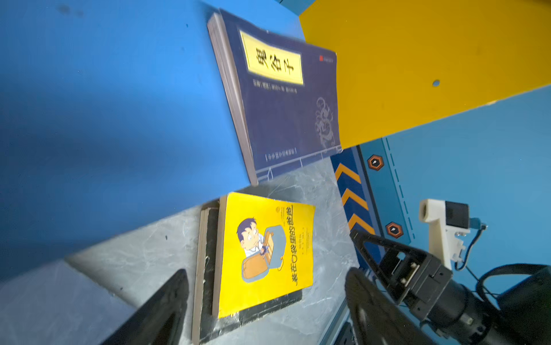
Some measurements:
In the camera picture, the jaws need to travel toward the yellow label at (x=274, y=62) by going up.
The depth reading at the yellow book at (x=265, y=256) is thirty centimetres.
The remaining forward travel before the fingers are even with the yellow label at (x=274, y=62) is fifteen centimetres.
